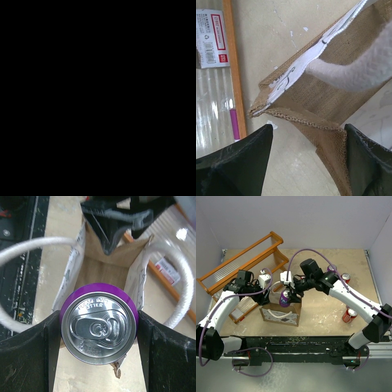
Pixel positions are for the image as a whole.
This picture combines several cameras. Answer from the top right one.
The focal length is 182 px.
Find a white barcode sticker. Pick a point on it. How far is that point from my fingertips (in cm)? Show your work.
Where the fingertips would meet: at (308, 128), depth ≈ 14.8 cm
White barcode sticker: at (207, 38), depth ≈ 21.8 cm
Forward = object depth − fingertip depth = 21.8 − 14.8 = 7.0 cm
Right of the fingertips ≈ -12.6 cm
Down from the fingertips ≈ -9.7 cm
Total distance = √(forward² + right² + down²) = √(7.0² + (-12.6)² + (-9.7)²) = 17.4 cm
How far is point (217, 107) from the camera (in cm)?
24.7
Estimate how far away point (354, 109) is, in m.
0.292
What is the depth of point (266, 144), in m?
0.129
